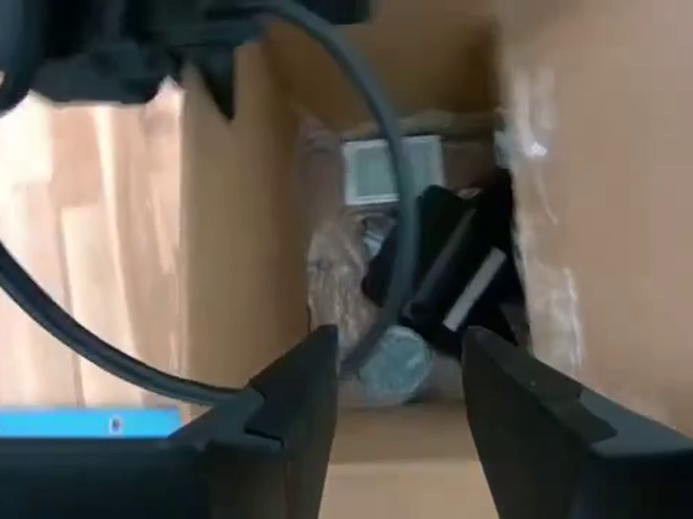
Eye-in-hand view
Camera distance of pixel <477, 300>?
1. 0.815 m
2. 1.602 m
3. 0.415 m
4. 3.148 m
3.
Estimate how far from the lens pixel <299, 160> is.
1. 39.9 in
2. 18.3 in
2.
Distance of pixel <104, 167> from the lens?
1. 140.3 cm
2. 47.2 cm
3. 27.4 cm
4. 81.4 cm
2.
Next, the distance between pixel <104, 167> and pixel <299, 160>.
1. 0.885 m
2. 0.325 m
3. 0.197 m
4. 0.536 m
3.
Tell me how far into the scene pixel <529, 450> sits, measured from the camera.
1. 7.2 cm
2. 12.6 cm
1.
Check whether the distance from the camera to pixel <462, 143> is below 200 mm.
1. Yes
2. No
2.
